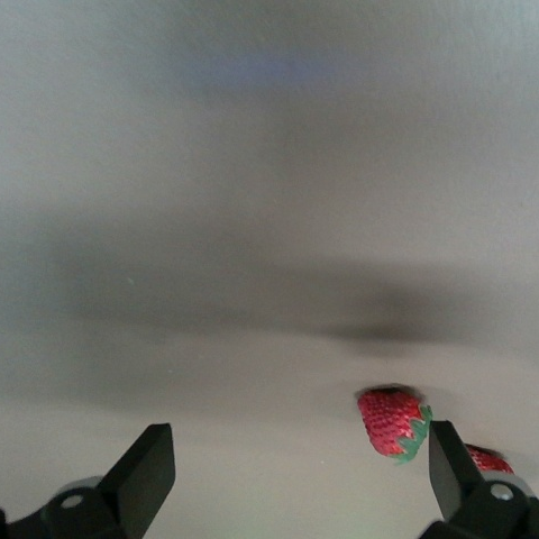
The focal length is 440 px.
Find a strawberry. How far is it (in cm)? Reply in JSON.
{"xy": [396, 420], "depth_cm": 20.6}
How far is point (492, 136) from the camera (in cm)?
15.0
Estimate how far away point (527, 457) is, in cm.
23.8
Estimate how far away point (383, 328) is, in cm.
20.1
